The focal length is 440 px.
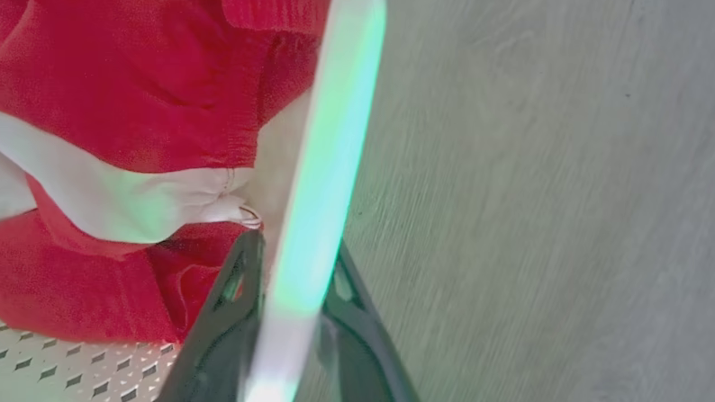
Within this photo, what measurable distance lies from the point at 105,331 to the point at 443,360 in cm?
29.6

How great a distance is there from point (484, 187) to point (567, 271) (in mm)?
94

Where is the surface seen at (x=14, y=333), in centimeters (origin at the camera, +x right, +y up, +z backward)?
(-15.3, -6.1, -17.9)

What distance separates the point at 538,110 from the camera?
37.8cm

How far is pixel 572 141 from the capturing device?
38.1 centimetres

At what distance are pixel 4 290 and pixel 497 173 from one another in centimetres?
34.6

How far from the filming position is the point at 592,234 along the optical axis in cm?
39.0

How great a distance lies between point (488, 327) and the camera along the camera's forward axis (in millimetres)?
401

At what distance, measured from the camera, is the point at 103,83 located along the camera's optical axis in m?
0.149

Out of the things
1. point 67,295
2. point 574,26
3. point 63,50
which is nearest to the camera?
point 63,50

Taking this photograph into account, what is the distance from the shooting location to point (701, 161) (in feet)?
1.259

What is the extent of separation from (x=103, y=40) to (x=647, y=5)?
39.9cm

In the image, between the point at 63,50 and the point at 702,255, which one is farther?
the point at 702,255

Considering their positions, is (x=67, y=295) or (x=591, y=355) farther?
(x=591, y=355)

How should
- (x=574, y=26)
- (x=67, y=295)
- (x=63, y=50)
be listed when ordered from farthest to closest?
(x=574, y=26), (x=67, y=295), (x=63, y=50)

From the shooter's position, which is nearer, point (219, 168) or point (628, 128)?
point (219, 168)

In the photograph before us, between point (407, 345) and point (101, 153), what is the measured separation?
0.320m

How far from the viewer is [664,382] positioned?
405mm

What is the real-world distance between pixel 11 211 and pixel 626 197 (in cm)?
42.2

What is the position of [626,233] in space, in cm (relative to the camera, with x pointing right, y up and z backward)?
(21.0, -2.5, -39.0)

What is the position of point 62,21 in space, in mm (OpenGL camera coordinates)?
(-106, 65, -141)

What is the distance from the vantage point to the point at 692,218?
0.388m

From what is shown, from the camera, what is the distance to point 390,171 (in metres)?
0.385
